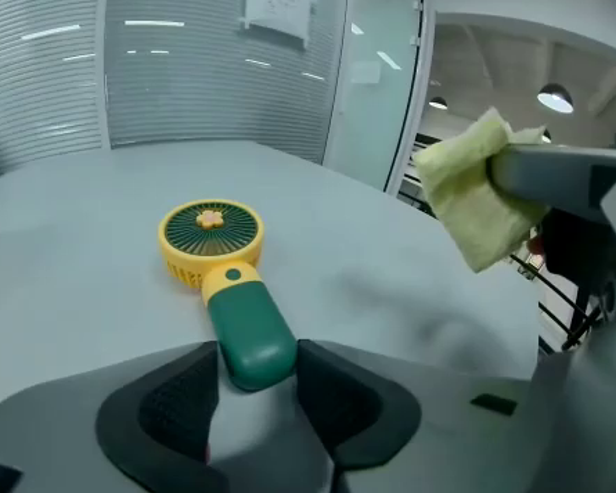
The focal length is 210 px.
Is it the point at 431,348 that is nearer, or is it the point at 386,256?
the point at 431,348

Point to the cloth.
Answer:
[476, 187]

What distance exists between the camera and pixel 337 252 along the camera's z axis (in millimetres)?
223

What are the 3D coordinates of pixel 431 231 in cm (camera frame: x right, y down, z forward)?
(20.4, -2.3, 33.7)

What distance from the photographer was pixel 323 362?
0.268ft

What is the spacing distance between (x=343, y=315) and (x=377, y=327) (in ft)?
0.09

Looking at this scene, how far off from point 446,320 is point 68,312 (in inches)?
11.78

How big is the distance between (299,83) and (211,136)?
1.723 feet

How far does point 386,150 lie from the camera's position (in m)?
1.82

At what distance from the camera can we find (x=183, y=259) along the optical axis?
11.0 cm

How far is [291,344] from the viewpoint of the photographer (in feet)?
0.37

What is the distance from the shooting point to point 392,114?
165.3cm

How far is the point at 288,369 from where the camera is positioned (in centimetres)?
10.9

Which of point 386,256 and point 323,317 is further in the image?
point 386,256

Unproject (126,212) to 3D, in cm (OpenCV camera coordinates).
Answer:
(-22.2, -4.3, 19.6)

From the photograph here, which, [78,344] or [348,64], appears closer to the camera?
[78,344]

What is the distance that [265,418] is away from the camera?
0.08m

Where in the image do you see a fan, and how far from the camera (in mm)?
(211, 237), 121 mm

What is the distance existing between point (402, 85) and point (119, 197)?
216.1 cm
